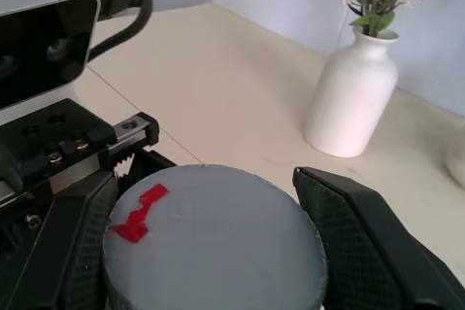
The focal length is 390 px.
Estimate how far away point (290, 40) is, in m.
0.750
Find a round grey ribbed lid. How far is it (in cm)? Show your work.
Pixel: (213, 259)
Edges: (106, 275), (327, 275)
Span in the image = 327 − 106 = 221 px
Real span ≈ 4.4 cm
Distance = focal length × real span / span in the image = 390 × 4.4 / 221 = 7.8 cm
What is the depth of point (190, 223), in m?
0.086
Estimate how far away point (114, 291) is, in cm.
7.4
